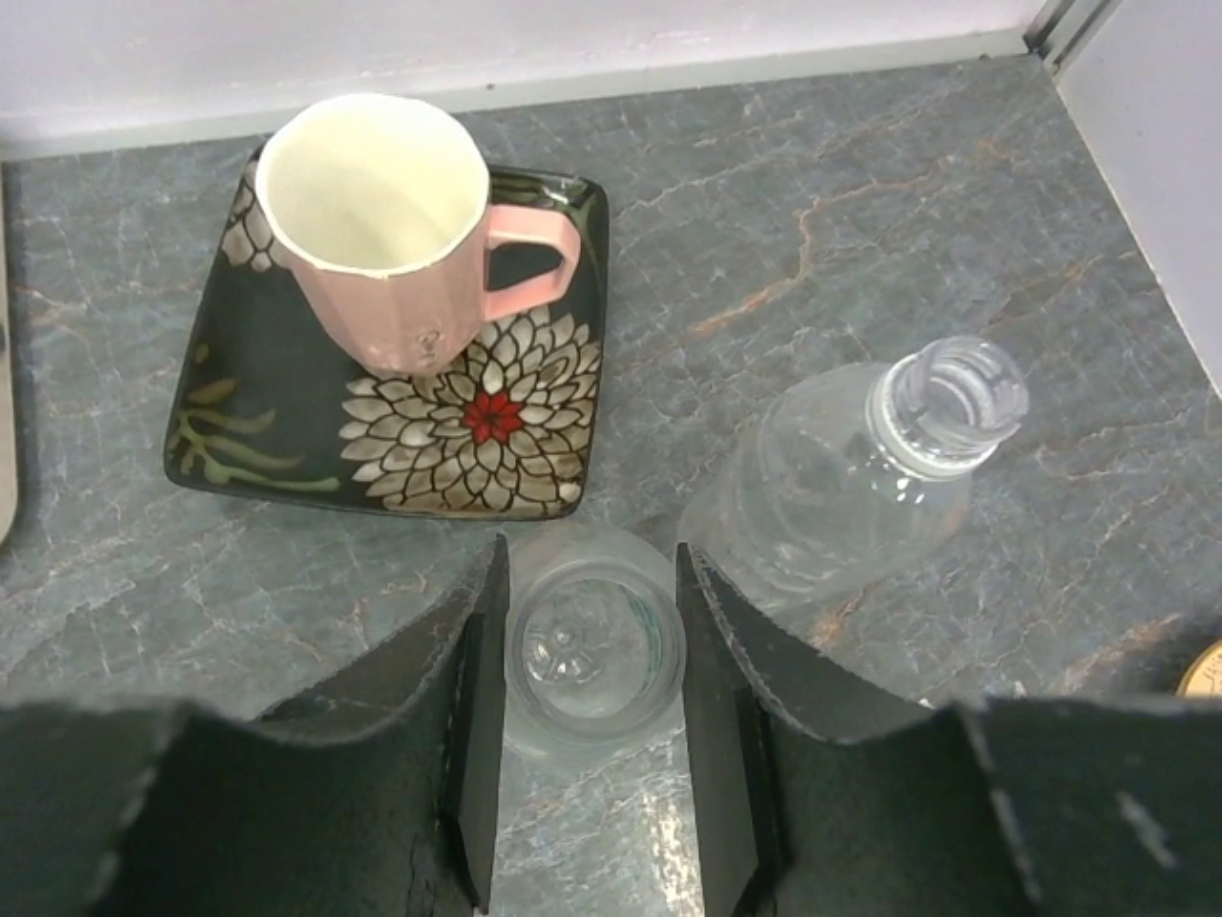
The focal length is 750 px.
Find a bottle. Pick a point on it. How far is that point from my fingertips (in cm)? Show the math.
Where the fingertips would meet: pixel (597, 564), depth ≈ 14.9 cm
Bottle: pixel (846, 486), depth ≈ 19.6 cm
Ahead = object depth - fingertip depth = 19.6 - 14.9 = 4.7 cm
Right of the fingertips ≈ 6.5 cm
Down from the fingertips ≈ -1.4 cm
Total distance = √(ahead² + right² + down²) = √(4.7² + 6.5² + (-1.4)²) = 8.1 cm
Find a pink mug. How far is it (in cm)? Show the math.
Pixel: (371, 182)
Edge pixels: (339, 97), (481, 329)
Apparent span = √((481 - 339)² + (329 - 97)²) = 272 px
True span ≈ 10.5 cm
Depth = focal length × true span / apparent span = 750 × 10.5 / 272 = 29.0 cm
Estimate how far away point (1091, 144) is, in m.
0.519
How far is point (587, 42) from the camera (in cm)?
45.6
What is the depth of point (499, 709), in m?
0.119
